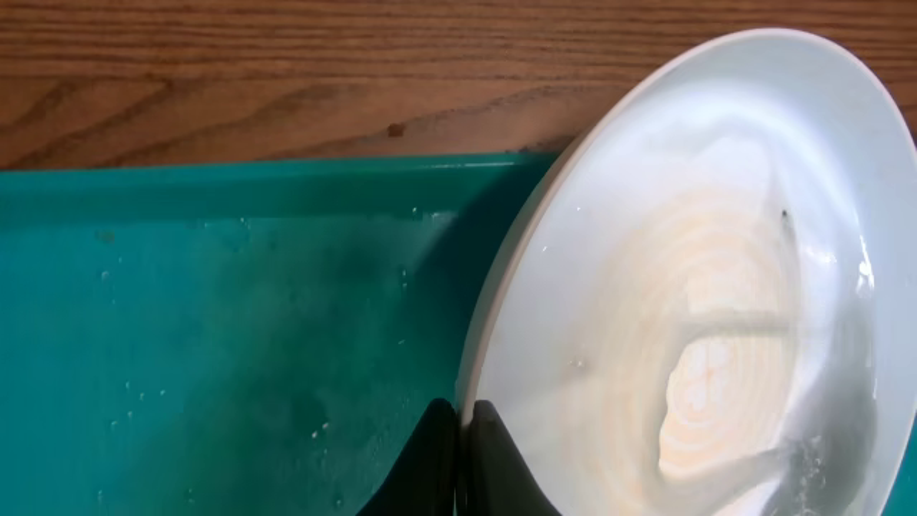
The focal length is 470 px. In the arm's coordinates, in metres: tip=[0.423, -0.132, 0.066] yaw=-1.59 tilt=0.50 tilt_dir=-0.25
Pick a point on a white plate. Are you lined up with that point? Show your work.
White plate: pixel (721, 209)
Going straight down, the gripper lands at: (434, 360)
Error right in the image: about 0.079 m
Error up in the image: about 0.050 m
Image right, in the arm's axes = (cos(yaw), sin(yaw)) = (cos(-1.59), sin(-1.59)) = (-0.019, -1.000)
Image up, in the arm's axes = (-sin(yaw), cos(yaw)) = (1.000, -0.019)
Move = error right * image right + error up * image up = 0.079 * (-0.019, -1.000) + 0.050 * (1.000, -0.019) = (0.048, -0.080) m
New position = tip + move = (0.423, -0.132) + (0.048, -0.080) = (0.471, -0.212) m
Distance to move = sqrt(0.048^2 + (-0.080)^2) = 0.093 m
Lined up (within 0.02 m)? 0.093 >= 0.02, so no
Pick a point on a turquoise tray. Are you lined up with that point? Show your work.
Turquoise tray: pixel (237, 298)
Going straight down, the gripper lands at: (434, 360)
Error right in the image: about -0.067 m
Error up in the image: about 0.022 m
Image right, in the arm's axes = (cos(yaw), sin(yaw)) = (cos(-1.59), sin(-1.59)) = (-0.019, -1.000)
Image up, in the arm's axes = (-sin(yaw), cos(yaw)) = (1.000, -0.019)
Move = error right * image right + error up * image up = -0.067 * (-0.019, -1.000) + 0.022 * (1.000, -0.019) = (0.023, 0.067) m
New position = tip + move = (0.423, -0.132) + (0.023, 0.067) = (0.446, -0.065) m
Distance to move = sqrt(0.023^2 + 0.067^2) = 0.071 m
Lined up (within 0.02 m)? 0.071 >= 0.02, so no
